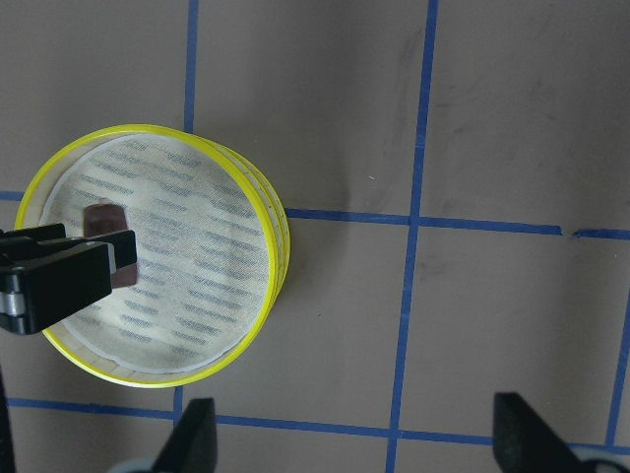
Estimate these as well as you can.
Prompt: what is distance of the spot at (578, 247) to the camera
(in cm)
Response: ~47.4 cm

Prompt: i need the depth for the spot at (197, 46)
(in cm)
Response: ~46.8 cm

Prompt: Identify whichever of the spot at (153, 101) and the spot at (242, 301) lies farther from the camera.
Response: The spot at (153, 101)

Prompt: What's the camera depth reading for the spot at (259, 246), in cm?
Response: ~40.0 cm

